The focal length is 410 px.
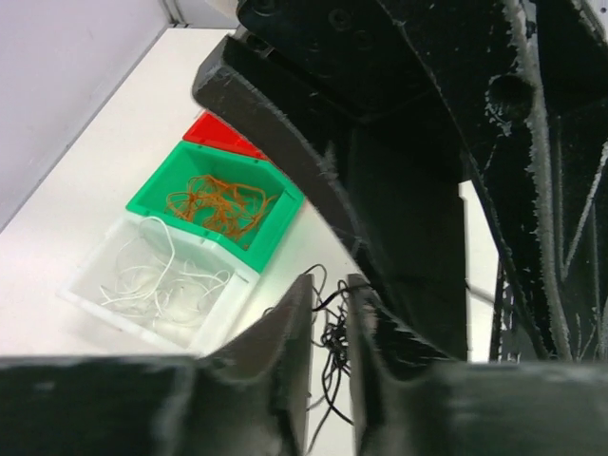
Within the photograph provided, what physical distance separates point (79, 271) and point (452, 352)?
0.46 m

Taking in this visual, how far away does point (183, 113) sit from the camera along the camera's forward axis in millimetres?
725

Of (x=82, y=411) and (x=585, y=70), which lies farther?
(x=585, y=70)

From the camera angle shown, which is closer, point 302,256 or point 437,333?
point 437,333

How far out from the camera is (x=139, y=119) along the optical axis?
0.74m

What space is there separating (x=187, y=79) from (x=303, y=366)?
0.78m

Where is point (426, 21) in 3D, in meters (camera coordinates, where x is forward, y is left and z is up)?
(0.073, -0.022, 0.038)

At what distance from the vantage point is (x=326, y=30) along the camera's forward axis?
0.10 metres

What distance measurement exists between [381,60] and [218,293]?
43.0cm

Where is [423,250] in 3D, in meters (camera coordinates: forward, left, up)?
(0.125, -0.037, -0.007)

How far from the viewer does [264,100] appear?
10.5 cm

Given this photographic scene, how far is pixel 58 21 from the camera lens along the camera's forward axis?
710mm

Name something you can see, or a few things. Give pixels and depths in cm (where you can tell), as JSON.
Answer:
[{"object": "green bin", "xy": [215, 204], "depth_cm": 56.4}, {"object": "clear bin", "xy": [158, 280]}]

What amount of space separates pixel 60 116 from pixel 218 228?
41.5 centimetres

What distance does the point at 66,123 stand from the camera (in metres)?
0.75

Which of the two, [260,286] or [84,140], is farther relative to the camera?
[84,140]

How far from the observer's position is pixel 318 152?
0.11m

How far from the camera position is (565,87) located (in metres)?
0.10
